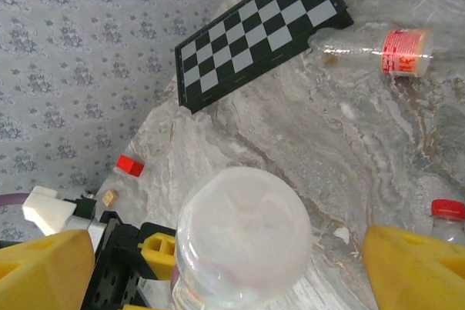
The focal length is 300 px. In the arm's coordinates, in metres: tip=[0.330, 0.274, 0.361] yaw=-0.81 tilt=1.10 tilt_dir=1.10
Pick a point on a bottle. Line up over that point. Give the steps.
Bottle: at (243, 232)
Where the gripper would land: (272, 255)
Error right in the image ≈ -0.010 m
Error up in the image ≈ 0.010 m
Image right, in the arm's axes = (cos(yaw), sin(yaw)) = (cos(-0.81), sin(-0.81)) = (0.689, -0.724)
Image up, in the arm's axes = (-sin(yaw), cos(yaw)) = (0.724, 0.689)
Move = error right * image right + error up * image up = -0.010 * (0.689, -0.724) + 0.010 * (0.724, 0.689) = (0.000, 0.014) m
New position = tip + move = (0.330, 0.274) + (0.000, 0.014) = (0.330, 0.288) m
Length of the move = sqrt(0.000^2 + 0.014^2) = 0.014 m
Lined up already (within 0.02 m)? 0.014 < 0.02, so yes
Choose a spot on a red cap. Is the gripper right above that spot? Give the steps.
Red cap: at (442, 207)
Where the gripper would land: (272, 255)
Error right in the image ≈ 0.070 m
Error up in the image ≈ 0.071 m
Image right, in the arm's axes = (cos(yaw), sin(yaw)) = (cos(-0.81), sin(-0.81)) = (0.689, -0.724)
Image up, in the arm's axes = (-sin(yaw), cos(yaw)) = (0.724, 0.689)
Move = error right * image right + error up * image up = 0.070 * (0.689, -0.724) + 0.071 * (0.724, 0.689) = (0.100, -0.002) m
New position = tip + move = (0.330, 0.274) + (0.100, -0.002) = (0.430, 0.272) m
Length of the move = sqrt(0.100^2 + (-0.002)^2) = 0.100 m
Lined up (within 0.02 m)? 0.100 >= 0.02, so no
